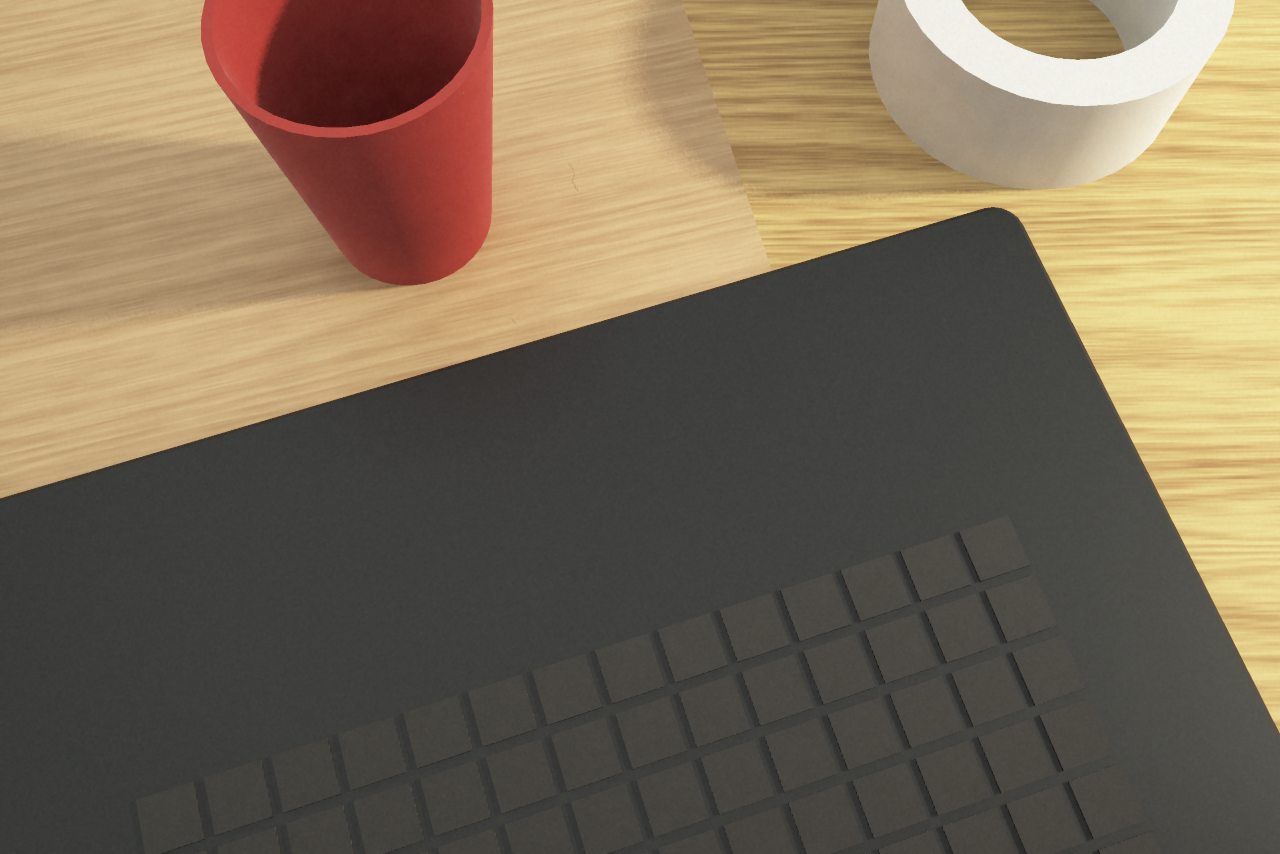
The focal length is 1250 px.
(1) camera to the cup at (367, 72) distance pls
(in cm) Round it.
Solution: 40
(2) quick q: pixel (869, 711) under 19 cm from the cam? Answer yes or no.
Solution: No.
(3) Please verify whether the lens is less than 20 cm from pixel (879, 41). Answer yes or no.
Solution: No.
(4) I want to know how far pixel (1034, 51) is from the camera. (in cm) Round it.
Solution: 45
